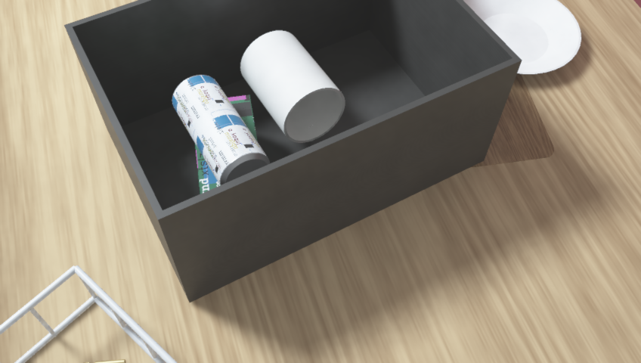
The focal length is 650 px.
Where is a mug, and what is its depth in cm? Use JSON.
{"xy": [289, 83], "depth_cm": 69.6}
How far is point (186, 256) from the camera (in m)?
0.60
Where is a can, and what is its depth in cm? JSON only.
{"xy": [217, 128], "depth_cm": 63.6}
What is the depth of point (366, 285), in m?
0.69
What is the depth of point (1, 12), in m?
0.92
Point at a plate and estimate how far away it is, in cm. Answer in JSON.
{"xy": [533, 31], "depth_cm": 90.4}
